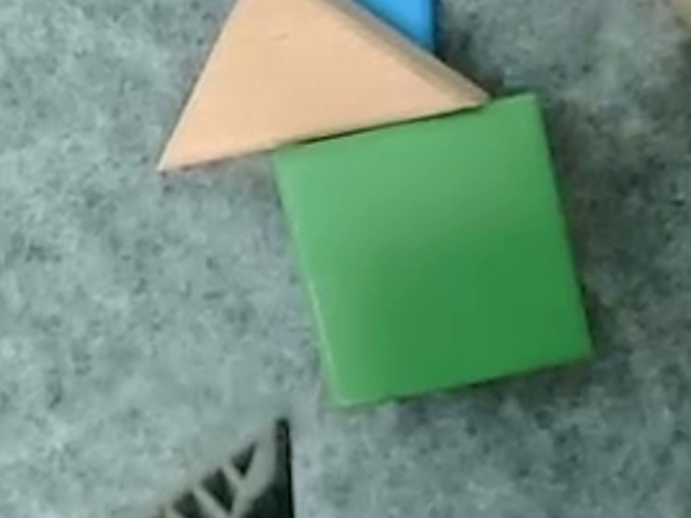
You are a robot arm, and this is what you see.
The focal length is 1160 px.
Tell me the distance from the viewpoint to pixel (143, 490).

~15.4 cm

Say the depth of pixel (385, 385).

~13.8 cm

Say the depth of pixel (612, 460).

~14.2 cm

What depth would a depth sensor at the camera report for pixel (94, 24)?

~15.8 cm

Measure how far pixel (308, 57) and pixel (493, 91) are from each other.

~2.6 cm

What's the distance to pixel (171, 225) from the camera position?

~15.5 cm

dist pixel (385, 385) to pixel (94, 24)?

~6.3 cm

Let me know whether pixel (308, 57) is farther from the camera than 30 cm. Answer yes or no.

No

